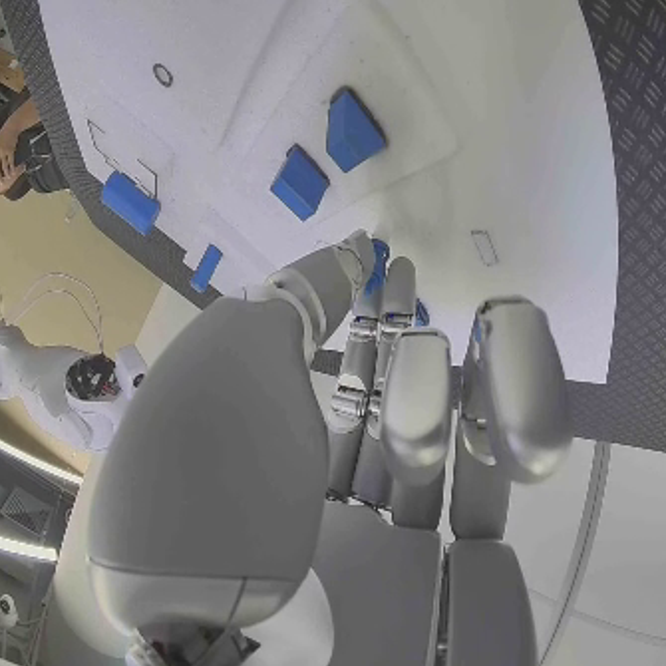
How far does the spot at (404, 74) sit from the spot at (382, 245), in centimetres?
7.0 centimetres

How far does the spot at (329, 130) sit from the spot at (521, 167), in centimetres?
7.2 centimetres

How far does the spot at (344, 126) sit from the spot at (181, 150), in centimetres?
13.2 centimetres

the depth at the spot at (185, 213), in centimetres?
22.9 centimetres

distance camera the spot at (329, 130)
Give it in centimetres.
8.8 centimetres

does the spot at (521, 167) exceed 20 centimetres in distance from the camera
no

